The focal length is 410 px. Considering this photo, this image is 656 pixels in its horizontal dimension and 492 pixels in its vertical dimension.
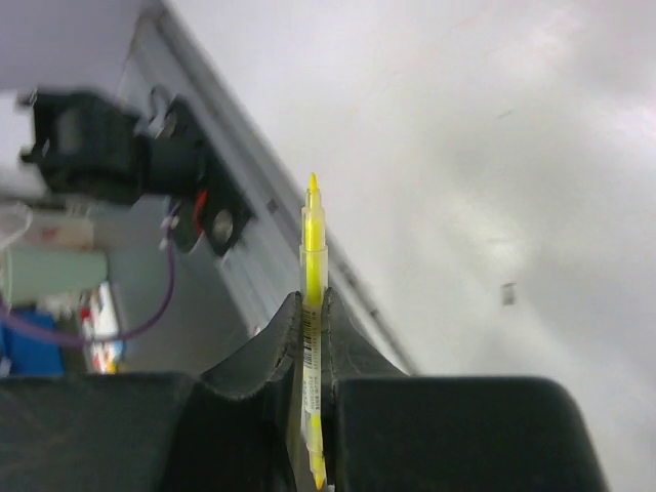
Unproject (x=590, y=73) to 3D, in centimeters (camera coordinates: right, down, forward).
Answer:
(11.5, -7.7, 17.6)

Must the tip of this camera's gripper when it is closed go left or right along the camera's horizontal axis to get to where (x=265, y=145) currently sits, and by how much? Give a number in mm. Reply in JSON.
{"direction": "left", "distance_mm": 48}

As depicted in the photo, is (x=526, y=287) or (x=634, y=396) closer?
(x=634, y=396)

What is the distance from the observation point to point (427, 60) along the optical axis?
233 mm

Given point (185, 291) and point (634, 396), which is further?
point (185, 291)

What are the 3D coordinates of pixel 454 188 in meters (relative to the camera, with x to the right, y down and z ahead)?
(0.069, -0.034, 0.223)

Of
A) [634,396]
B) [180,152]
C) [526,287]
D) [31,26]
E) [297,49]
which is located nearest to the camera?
[634,396]

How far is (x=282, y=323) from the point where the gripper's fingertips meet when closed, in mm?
42

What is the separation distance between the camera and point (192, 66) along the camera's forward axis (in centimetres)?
43.0

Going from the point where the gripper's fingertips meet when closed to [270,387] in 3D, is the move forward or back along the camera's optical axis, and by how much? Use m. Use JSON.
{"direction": "back", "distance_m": 0.085}

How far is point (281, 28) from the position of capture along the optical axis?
1.066ft

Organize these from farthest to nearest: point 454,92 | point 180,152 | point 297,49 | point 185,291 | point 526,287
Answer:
point 185,291
point 180,152
point 297,49
point 454,92
point 526,287

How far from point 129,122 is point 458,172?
296mm

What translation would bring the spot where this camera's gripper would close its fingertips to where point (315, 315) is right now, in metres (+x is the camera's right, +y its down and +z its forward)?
(0.001, 0.001, -0.028)

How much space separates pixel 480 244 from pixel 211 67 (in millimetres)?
325

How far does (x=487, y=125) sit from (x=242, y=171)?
223mm

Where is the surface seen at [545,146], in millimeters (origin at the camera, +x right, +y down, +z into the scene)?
(102, -49, 190)

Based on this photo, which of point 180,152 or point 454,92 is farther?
point 180,152

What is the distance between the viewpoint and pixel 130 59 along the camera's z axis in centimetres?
56.1

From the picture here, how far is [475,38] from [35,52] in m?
0.566

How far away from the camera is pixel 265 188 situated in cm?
34.1

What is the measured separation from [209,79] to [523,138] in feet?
1.052

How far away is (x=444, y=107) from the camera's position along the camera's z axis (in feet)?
0.742

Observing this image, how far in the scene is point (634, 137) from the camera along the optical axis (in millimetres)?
165

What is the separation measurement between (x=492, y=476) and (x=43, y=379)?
3.7 centimetres

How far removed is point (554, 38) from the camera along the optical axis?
186mm

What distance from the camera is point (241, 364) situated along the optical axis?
82 millimetres
